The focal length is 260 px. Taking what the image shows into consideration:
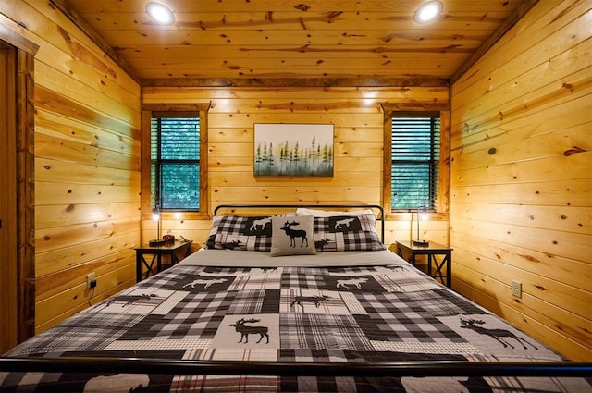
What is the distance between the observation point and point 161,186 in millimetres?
2912

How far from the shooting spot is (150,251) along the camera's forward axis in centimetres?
245

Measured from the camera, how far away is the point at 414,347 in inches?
32.2

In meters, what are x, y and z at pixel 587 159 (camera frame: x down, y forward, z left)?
(-0.21, 1.51, -1.67)

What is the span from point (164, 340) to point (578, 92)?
2.47 meters

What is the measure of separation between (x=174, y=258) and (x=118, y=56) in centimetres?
200

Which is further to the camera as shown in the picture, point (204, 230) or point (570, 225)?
point (204, 230)

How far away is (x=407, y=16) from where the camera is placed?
2119 mm

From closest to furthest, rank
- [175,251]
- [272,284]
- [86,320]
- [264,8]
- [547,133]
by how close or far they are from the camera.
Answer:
[86,320] → [272,284] → [547,133] → [264,8] → [175,251]

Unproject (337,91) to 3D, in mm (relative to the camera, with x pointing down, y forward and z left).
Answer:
(-1146, 2855, -447)

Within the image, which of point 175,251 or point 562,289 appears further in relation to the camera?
point 175,251

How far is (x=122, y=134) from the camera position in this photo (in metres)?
2.63

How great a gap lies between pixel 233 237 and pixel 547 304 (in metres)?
2.30

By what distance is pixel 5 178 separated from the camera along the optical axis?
1.63m

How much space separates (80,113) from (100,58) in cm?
57

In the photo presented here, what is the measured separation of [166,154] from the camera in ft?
9.56

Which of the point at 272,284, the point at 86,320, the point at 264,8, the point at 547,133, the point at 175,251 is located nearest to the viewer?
the point at 86,320

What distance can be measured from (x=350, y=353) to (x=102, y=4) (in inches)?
112

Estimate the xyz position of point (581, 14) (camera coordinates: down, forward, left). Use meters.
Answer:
(-1.08, 1.55, -1.69)

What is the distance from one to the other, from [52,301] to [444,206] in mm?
3556

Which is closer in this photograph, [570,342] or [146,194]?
[570,342]

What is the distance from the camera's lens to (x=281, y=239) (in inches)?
82.1

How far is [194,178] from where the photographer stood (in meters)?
2.90
